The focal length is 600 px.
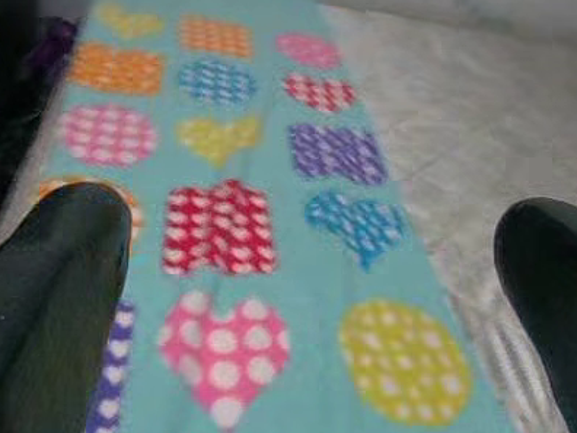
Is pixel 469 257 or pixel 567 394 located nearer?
pixel 567 394

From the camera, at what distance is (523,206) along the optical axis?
9.7cm

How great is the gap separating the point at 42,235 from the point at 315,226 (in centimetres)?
60.5

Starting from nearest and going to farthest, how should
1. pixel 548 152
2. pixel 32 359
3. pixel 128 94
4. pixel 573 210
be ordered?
pixel 32 359, pixel 573 210, pixel 128 94, pixel 548 152

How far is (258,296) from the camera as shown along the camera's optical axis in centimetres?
57.7

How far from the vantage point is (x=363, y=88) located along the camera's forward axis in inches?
39.33

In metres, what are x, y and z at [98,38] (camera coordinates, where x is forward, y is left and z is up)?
(0.905, 0.297, 0.278)

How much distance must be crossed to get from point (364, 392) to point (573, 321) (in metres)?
0.459

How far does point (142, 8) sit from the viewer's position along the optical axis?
103.8 centimetres

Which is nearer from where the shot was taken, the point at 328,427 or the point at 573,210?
the point at 573,210

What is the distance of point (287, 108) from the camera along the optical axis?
881 mm

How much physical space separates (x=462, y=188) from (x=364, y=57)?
39.9 cm

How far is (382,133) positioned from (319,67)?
205mm

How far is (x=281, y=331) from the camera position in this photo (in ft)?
1.810

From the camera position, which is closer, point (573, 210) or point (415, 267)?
point (573, 210)

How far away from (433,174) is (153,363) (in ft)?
1.627

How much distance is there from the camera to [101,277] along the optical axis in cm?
8.6

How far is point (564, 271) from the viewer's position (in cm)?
8.4

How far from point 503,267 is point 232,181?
0.618 metres

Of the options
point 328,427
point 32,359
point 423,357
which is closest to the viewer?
point 32,359

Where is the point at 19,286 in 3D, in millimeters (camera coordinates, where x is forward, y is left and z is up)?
(67, 31, -8)

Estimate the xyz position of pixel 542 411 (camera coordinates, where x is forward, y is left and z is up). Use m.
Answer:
(0.556, -0.232, -0.178)

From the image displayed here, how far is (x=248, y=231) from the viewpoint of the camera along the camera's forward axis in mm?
647
